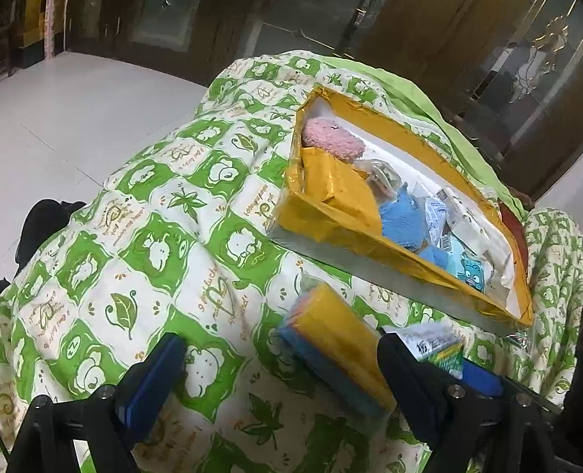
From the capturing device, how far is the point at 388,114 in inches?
12.61

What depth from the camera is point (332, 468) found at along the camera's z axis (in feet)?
0.323

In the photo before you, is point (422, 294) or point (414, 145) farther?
point (414, 145)

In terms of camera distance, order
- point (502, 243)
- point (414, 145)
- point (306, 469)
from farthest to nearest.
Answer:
point (414, 145) → point (502, 243) → point (306, 469)

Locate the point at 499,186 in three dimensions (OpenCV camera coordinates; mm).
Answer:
(407, -109, 397)

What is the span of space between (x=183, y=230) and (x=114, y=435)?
0.114 metres

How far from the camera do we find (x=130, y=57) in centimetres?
112.6

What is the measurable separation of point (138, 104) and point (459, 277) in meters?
1.256

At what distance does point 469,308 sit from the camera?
0.174 meters

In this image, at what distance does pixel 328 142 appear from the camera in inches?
8.01

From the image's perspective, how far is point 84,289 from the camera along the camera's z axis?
0.113 meters

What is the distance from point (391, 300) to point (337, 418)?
0.299ft

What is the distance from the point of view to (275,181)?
19.2 centimetres

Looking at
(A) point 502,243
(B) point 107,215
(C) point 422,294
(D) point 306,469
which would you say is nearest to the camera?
(D) point 306,469

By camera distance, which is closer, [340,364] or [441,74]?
[340,364]

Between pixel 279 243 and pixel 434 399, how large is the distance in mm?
122

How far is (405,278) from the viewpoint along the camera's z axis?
0.527ft

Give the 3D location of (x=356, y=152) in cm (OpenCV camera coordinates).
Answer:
(5.5, -7.2, 21.3)

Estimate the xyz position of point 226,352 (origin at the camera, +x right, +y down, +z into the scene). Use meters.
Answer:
(-0.031, 0.055, 0.115)

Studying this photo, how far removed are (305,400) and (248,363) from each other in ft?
0.121

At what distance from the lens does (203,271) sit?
130 mm

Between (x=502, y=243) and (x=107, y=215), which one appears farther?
(x=502, y=243)

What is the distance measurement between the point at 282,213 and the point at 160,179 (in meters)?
0.092
